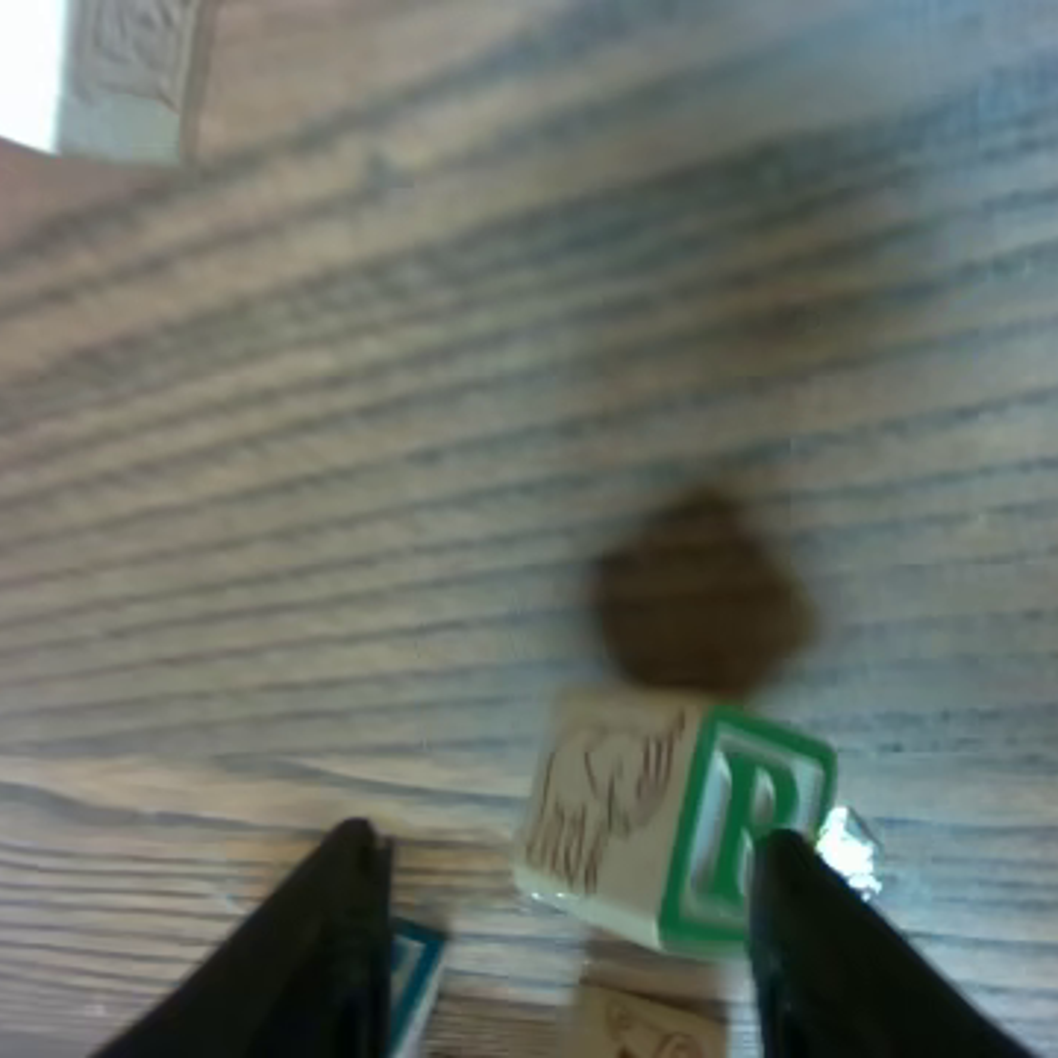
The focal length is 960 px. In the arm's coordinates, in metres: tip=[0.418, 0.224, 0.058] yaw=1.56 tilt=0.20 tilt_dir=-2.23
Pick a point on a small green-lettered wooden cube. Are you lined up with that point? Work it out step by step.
Small green-lettered wooden cube: at (677, 833)
Going straight down, the gripper lands at: (641, 689)
Gap right in the image ≈ 0.007 m
Gap up in the image ≈ -0.011 m
Image right, in the arm's axes = (cos(yaw), sin(yaw)) = (cos(1.56), sin(1.56)) = (0.011, 1.000)
Image up, in the arm's axes = (-sin(yaw), cos(yaw)) = (-1.000, 0.011)
Move = gap right * image right + gap up * image up = 0.007 * (0.011, 1.000) + (-0.011) * (-1.000, 0.011) = (0.011, 0.007) m
Target = tip + move = (0.418, 0.224) + (0.011, 0.007) = (0.429, 0.231) m
Length of the move = sqrt(0.011^2 + 0.007^2) = 0.013 m
Lined up (within 0.02 m)? 0.013 < 0.02, so yes
